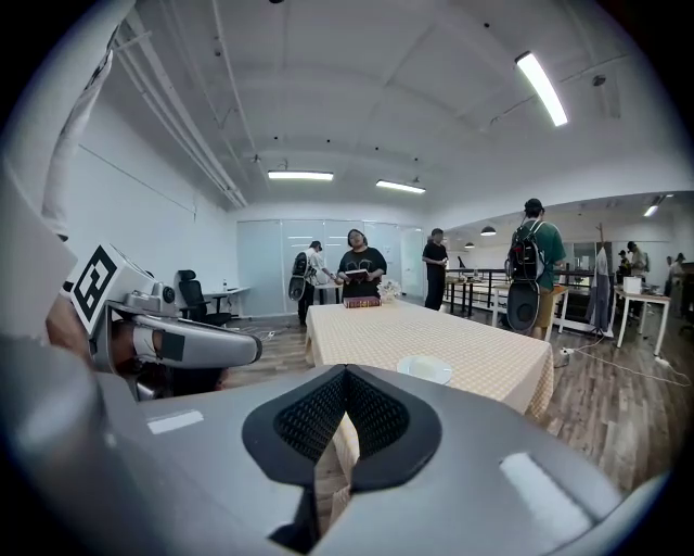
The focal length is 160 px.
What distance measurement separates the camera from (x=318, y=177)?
269.4 centimetres

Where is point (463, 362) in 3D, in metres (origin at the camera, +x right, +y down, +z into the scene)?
(0.358, 0.251, 0.412)

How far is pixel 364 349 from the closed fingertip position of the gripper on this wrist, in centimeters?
50.5

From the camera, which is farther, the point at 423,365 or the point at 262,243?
the point at 262,243

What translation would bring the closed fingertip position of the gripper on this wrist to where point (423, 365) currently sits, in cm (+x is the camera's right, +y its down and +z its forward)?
(23.2, 19.7, 32.1)

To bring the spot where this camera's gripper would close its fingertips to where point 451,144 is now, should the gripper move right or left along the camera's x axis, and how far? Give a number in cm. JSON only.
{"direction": "right", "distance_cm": 223.6}

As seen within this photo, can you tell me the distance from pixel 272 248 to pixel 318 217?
1.311 metres

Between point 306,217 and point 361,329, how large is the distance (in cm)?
361.3

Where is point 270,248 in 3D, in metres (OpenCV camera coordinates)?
(-1.771, -0.752, 3.535)

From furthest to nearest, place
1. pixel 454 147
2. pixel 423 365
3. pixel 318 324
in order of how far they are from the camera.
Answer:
pixel 454 147, pixel 318 324, pixel 423 365

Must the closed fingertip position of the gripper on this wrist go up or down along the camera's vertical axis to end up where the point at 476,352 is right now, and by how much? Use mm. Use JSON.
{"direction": "down", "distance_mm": 193}

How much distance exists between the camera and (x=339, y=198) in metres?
3.923

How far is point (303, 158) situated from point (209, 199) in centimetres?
209.9

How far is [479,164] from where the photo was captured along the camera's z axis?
2.669 meters

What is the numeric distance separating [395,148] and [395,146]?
0.062 meters

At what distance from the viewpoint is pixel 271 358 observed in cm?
175.3

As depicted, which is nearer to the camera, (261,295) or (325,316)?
(325,316)

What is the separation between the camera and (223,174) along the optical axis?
6.352 feet

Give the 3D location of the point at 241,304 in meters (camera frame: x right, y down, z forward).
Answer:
(-2.436, 0.547, 3.360)

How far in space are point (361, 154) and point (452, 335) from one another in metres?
3.862

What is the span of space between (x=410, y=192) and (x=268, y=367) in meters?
5.410

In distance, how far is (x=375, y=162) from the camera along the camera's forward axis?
325.5 centimetres

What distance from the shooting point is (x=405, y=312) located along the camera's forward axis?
1.028m

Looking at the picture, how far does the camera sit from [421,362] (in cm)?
44.8

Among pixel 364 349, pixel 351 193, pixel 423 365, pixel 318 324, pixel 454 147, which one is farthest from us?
pixel 351 193

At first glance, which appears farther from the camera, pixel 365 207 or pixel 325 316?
pixel 365 207

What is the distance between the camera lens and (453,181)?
11.482ft
